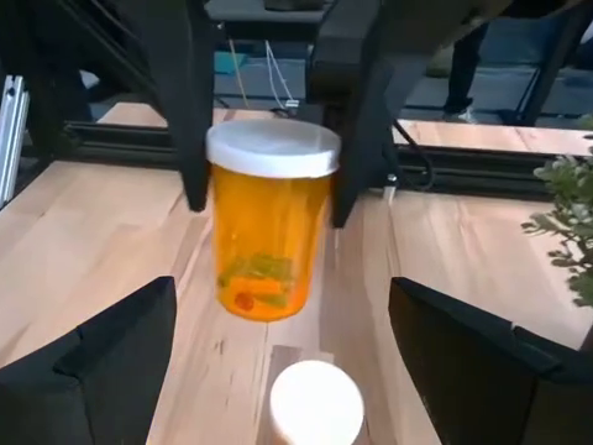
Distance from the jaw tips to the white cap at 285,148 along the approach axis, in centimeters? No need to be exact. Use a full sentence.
The fingertips would draw level with the white cap at 285,148 after a forward move of 3 cm.
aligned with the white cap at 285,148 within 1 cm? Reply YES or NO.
NO
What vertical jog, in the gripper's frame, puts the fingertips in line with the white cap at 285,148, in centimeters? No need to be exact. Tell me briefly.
Shift 3 cm up.
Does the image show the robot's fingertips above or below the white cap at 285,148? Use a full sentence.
The robot's fingertips appear below the white cap at 285,148 in the image.
